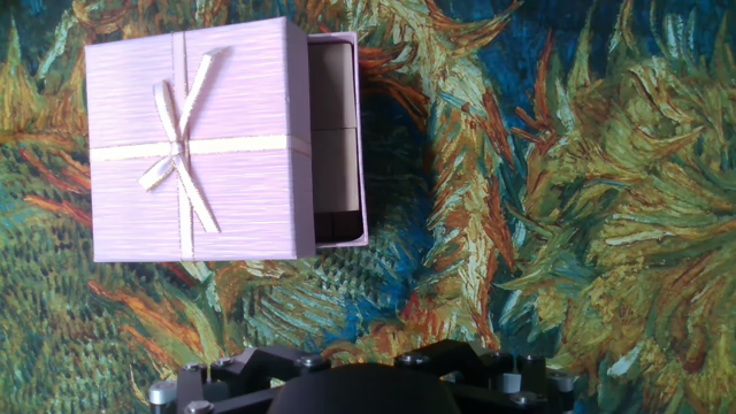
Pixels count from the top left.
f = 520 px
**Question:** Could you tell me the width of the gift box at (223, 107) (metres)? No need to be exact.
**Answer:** 0.19 m

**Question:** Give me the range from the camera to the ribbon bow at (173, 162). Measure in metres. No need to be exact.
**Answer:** 0.34 m

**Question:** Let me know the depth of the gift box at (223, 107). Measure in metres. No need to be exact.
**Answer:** 0.33 m

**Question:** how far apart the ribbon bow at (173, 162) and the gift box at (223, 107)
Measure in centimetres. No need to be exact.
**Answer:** 5 cm

